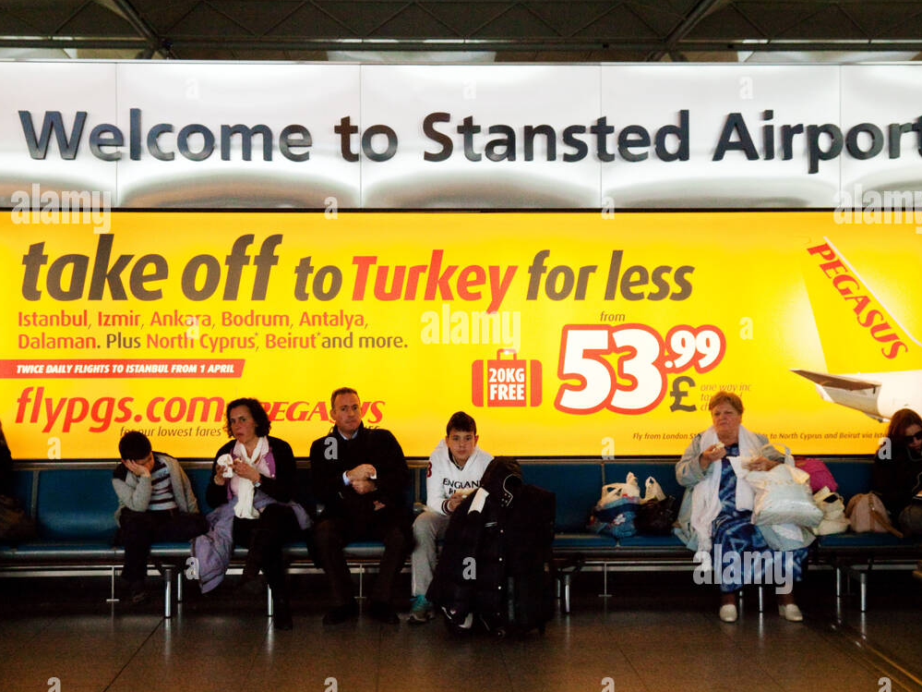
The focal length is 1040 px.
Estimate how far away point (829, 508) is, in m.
6.94
